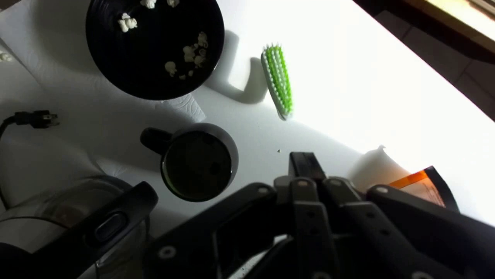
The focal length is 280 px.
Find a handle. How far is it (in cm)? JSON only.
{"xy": [62, 260], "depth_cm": 21.9}
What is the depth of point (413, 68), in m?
0.460
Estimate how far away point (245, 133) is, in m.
0.456
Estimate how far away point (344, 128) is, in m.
0.464
